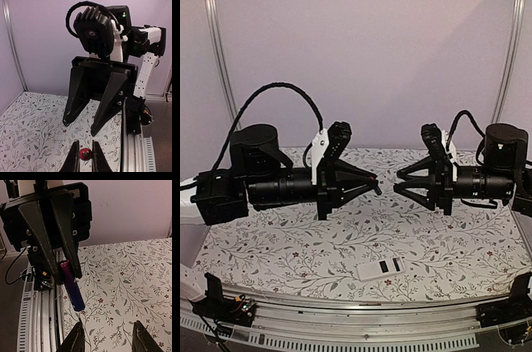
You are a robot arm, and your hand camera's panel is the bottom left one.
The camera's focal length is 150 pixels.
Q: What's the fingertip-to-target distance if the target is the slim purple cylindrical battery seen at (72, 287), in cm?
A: 3.9
